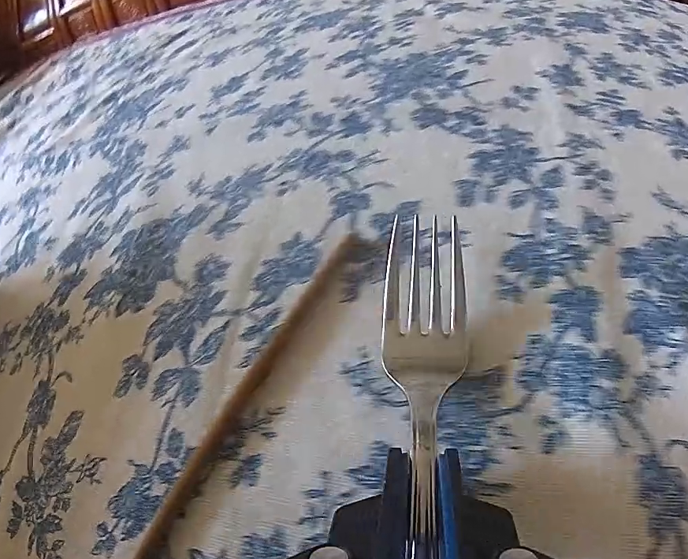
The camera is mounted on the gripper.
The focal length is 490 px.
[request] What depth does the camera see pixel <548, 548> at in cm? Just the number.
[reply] 10.4
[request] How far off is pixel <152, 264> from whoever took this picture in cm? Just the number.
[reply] 21.4
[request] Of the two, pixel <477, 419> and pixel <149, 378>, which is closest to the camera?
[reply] pixel <477, 419>
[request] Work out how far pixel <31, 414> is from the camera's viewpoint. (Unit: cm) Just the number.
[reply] 17.2
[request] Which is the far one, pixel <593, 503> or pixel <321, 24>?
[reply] pixel <321, 24>
